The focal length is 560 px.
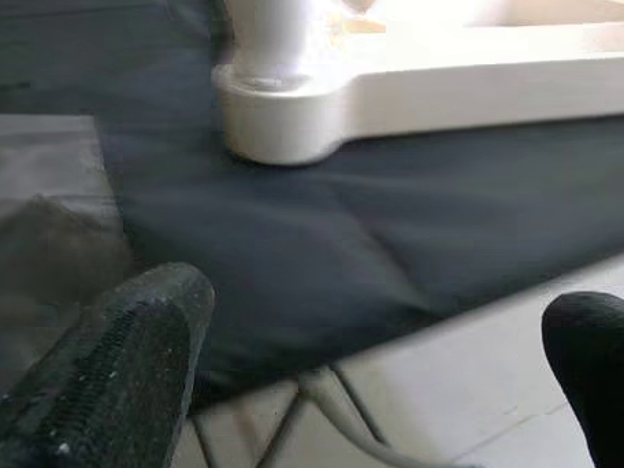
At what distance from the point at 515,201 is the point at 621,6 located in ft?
0.83

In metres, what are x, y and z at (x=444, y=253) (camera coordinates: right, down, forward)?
(0.047, 0.007, 0.195)

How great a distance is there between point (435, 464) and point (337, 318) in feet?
2.68

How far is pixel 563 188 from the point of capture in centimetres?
23.6

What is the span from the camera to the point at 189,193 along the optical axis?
205mm

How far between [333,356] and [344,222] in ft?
0.19

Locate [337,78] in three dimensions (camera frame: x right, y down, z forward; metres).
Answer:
(0.010, -0.060, 0.215)

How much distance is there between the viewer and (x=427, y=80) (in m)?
0.23

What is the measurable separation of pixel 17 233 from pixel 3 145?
2.23 inches

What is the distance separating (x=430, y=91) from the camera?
0.23 m

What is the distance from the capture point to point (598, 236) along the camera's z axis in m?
0.21

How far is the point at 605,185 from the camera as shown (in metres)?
0.24

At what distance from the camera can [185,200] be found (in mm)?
202

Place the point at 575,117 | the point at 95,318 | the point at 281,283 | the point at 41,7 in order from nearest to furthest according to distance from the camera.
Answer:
1. the point at 95,318
2. the point at 281,283
3. the point at 575,117
4. the point at 41,7

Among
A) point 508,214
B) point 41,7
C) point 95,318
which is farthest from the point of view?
point 41,7

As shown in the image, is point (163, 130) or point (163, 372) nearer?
point (163, 372)

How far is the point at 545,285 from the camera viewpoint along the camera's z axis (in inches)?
7.48

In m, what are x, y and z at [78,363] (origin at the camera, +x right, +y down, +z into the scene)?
(-0.027, 0.015, 0.067)

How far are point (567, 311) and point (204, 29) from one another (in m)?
0.31

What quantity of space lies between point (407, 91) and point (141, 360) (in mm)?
183

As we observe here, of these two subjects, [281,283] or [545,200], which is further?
[545,200]

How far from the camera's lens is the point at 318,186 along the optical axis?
0.22 meters

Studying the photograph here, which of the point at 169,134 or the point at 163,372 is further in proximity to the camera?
the point at 169,134
